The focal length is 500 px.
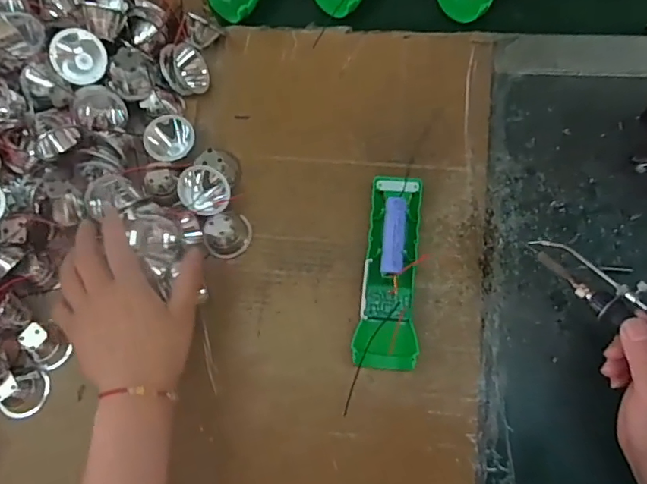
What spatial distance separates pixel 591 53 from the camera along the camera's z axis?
17.94 inches

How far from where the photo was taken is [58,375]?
1.362ft

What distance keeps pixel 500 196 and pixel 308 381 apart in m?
0.227

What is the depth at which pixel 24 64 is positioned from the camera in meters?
0.429

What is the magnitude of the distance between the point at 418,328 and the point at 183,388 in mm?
200

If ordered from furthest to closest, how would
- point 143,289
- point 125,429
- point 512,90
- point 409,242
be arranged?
point 512,90 → point 409,242 → point 143,289 → point 125,429

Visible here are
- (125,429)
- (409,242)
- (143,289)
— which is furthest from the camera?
(409,242)

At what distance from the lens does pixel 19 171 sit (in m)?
0.435

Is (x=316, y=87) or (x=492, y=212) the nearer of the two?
(x=492, y=212)

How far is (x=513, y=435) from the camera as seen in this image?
0.375 metres

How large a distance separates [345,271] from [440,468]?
172 mm

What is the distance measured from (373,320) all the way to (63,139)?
303mm

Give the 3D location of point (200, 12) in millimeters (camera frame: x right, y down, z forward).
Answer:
(-113, -212, 479)

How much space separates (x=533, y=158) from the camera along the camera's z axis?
1.442ft

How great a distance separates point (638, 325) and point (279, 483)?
0.283m

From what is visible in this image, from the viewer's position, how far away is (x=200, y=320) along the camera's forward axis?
42.2cm

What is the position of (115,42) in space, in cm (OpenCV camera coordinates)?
(-18.1, -17.3, 44.9)

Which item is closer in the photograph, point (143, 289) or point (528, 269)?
point (143, 289)

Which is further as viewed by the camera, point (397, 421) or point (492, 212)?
point (492, 212)

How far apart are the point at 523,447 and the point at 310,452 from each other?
164mm

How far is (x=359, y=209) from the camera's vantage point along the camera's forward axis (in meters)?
0.445

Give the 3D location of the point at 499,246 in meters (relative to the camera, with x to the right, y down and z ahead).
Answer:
(0.150, 0.005, 0.423)

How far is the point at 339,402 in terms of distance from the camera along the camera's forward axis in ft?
1.272
